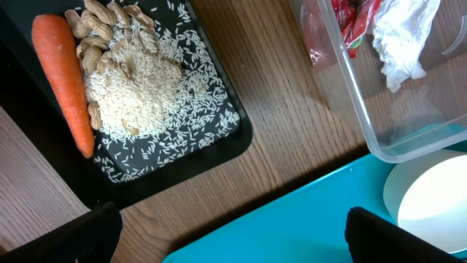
Operator: Can you tell how far the black tray seen at (28, 101) is from the camera?
(A) 0.05 m (B) 0.49 m (C) 0.22 m (D) 0.10 m
Robot: (C) 0.22 m
Operator: wrist view, fingers at the white napkin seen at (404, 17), up or down?
(A) up (B) down
Robot: (A) up
Operator: To reach the teal tray seen at (290, 232), how far do I go left or right, up or down, forward or back?
(A) right: 0.07 m, down: 0.18 m and forward: 0.15 m (B) left: 0.07 m, up: 0.18 m and forward: 0.15 m (C) right: 0.07 m, up: 0.18 m and forward: 0.15 m (D) left: 0.07 m, down: 0.18 m and forward: 0.15 m
Robot: (A) right: 0.07 m, down: 0.18 m and forward: 0.15 m
Operator: How far apart are the jaw tips and the carrot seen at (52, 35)?
(A) 0.42 m (B) 0.22 m (C) 1.58 m (D) 0.81 m
Robot: (B) 0.22 m
Operator: Tell me the along-axis distance from the gripper's tips to the white napkin.
(A) 0.16 m (B) 0.09 m
Robot: (A) 0.16 m
